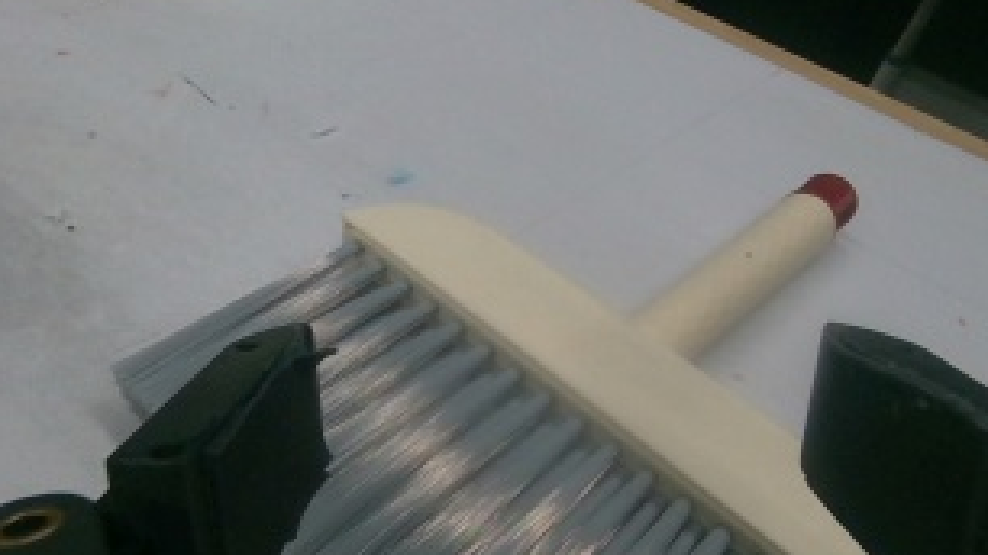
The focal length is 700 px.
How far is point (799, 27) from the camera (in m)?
1.594
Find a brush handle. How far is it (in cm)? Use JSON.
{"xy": [770, 253], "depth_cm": 22.5}
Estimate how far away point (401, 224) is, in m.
0.194
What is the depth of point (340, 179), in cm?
23.8
